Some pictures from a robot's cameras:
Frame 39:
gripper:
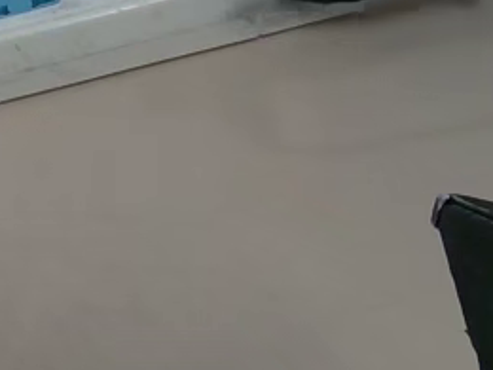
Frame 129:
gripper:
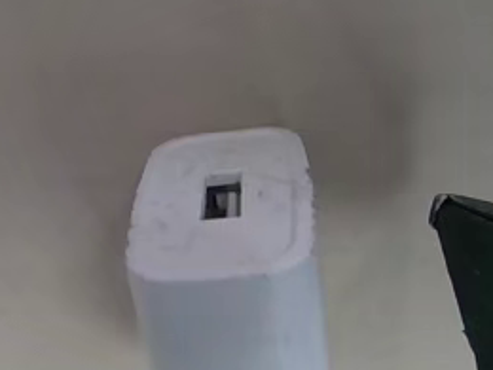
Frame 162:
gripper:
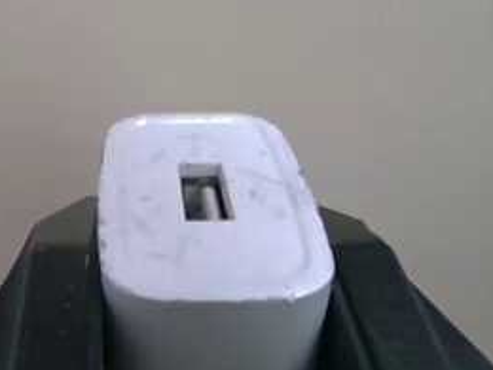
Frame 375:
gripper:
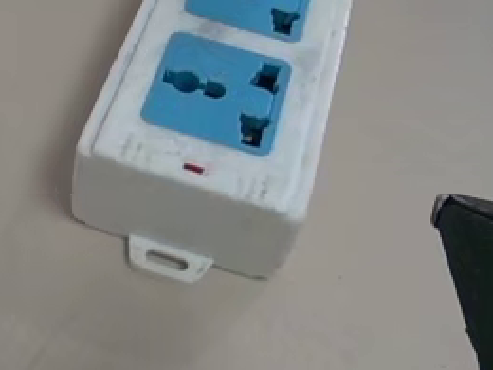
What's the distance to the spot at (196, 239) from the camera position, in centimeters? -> Looks like 19.6 cm.
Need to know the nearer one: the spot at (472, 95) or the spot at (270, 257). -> The nearer one is the spot at (270, 257).
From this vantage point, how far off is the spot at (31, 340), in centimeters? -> Approximately 18.6 cm.
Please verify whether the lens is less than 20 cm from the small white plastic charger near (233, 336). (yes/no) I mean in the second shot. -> Yes.
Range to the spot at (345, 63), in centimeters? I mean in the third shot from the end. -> 11.1 cm or so.
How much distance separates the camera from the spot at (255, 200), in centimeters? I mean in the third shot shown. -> Somewhere near 7.9 cm.
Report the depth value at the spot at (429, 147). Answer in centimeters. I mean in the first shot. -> I'd estimate 27.4 cm.
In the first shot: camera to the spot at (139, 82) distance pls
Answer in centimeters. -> Around 30.9 cm.
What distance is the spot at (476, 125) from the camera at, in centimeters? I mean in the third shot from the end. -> Depth: 11.5 cm.
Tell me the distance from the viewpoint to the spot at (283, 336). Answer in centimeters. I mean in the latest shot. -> It's about 20.4 cm away.
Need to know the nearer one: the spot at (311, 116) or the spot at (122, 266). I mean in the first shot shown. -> Should be the spot at (122, 266).
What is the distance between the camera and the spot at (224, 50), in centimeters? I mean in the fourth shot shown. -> Somewhere near 20.3 cm.
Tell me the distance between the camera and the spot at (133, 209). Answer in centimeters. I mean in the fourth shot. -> Somewhere near 19.2 cm.
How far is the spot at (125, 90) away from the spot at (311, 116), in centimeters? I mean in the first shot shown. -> Looks like 7.7 cm.
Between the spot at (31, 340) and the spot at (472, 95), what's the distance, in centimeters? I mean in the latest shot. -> Around 17.3 cm.
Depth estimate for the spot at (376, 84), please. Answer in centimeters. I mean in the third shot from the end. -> Estimated at 11.2 cm.
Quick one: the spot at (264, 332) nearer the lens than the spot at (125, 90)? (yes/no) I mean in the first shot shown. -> Yes.
